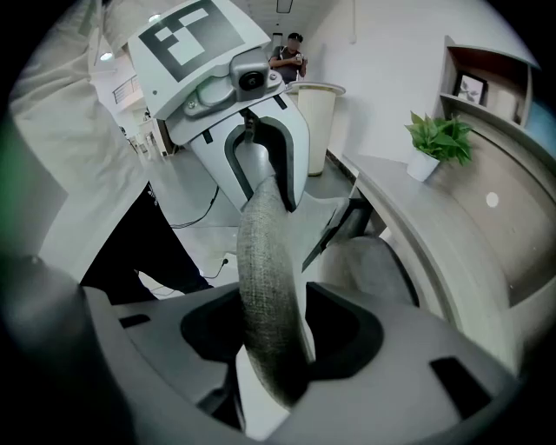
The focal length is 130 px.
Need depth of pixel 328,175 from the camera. 47.7 in.
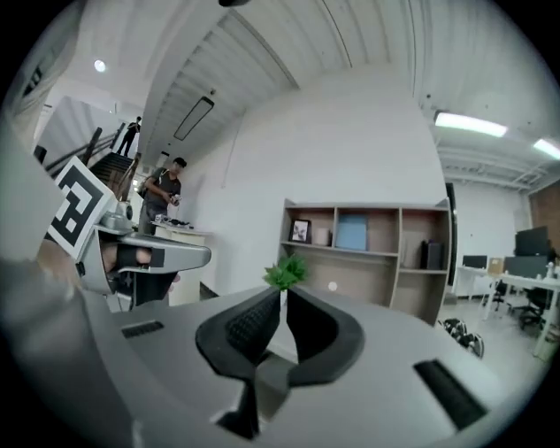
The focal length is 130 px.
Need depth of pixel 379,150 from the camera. 25.6 in.
